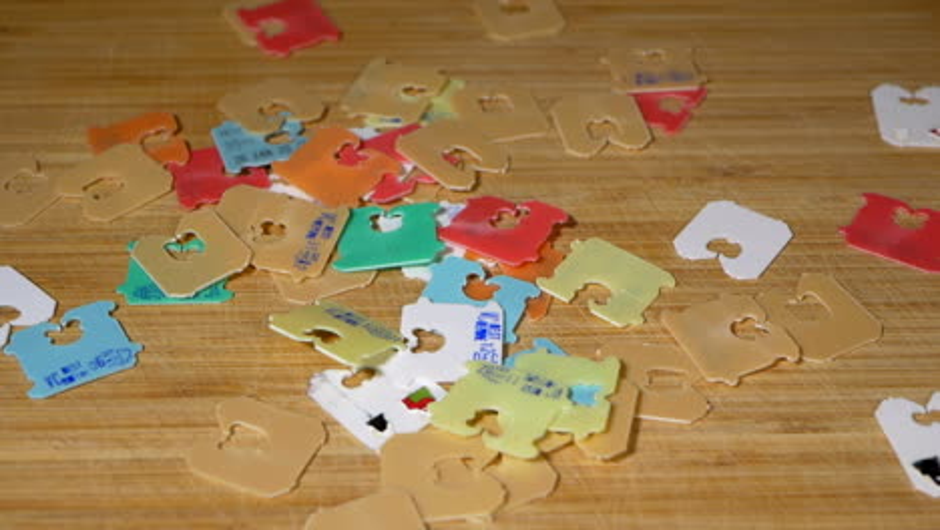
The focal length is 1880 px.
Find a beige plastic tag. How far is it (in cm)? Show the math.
Position in the image: (266, 460)
Edge pixels: (187, 460), (324, 438)
Span in pixels = √((324 - 187)² + (460 - 438)²) = 139 px
Real span ≈ 2.4 cm
Depth = focal length · real span / span in pixels = 1880 · 2.4 / 139 = 32.5 cm
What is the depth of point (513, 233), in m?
0.368
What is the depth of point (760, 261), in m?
0.367
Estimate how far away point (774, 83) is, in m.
0.420
